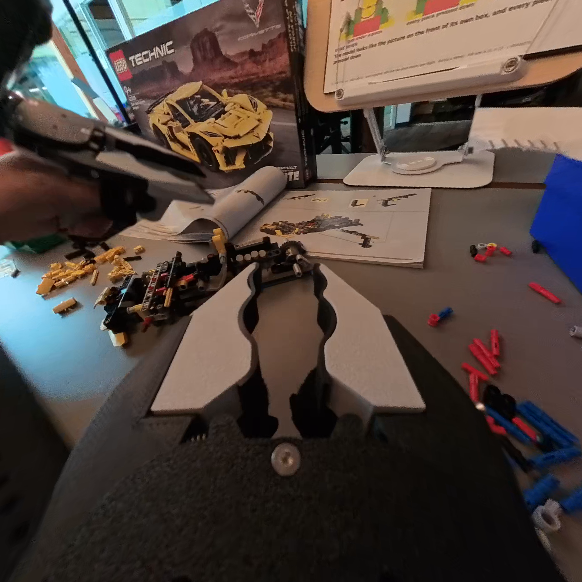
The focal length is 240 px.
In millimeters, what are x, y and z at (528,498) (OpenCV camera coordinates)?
(113, 99, 117)

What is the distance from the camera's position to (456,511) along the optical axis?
0.140 feet

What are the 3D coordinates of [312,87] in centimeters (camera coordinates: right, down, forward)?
(3.3, -31.8, 38.2)

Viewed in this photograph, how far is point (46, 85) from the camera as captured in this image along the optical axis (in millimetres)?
4234

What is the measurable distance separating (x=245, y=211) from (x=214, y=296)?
0.298m

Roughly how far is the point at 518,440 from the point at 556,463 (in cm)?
1.5

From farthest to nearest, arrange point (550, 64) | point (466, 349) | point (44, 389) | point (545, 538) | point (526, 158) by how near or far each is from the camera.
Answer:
point (526, 158), point (550, 64), point (44, 389), point (466, 349), point (545, 538)

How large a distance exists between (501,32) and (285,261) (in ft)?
1.080

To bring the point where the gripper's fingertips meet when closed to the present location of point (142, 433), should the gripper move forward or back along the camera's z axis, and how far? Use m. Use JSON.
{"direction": "back", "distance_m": 0.094}

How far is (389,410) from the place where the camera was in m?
0.062

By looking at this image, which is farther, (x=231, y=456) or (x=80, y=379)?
(x=80, y=379)

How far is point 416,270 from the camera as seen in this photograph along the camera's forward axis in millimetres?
252

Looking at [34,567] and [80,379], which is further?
[80,379]

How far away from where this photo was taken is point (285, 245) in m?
0.287

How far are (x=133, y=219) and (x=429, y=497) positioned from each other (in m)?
0.300

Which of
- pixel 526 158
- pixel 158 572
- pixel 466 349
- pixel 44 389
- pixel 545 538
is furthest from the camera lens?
pixel 526 158

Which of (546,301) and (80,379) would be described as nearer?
(546,301)

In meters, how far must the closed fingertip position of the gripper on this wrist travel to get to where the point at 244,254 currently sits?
0.133

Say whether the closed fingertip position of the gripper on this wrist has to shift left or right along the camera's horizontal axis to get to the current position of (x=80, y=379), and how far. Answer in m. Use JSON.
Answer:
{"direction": "left", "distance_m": 0.195}

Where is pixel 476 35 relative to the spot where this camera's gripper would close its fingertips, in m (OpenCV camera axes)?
(0.203, -0.264, 0.114)

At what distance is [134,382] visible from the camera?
0.228 ft

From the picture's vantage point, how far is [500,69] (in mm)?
253

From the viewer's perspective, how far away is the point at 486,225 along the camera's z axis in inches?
11.20

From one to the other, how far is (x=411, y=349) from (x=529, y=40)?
1.241 feet

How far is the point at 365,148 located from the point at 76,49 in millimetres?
5592

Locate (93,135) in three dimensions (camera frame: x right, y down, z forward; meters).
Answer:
(-0.180, -0.142, 0.223)

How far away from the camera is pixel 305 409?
0.171 meters
